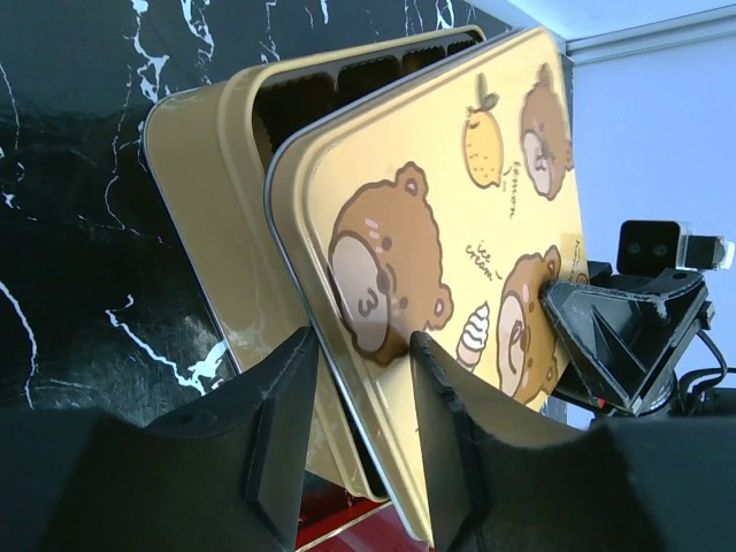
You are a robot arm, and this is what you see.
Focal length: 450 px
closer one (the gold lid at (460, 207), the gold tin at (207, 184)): The gold tin.
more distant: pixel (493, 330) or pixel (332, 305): Pixel (493, 330).
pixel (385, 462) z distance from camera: 145 mm.
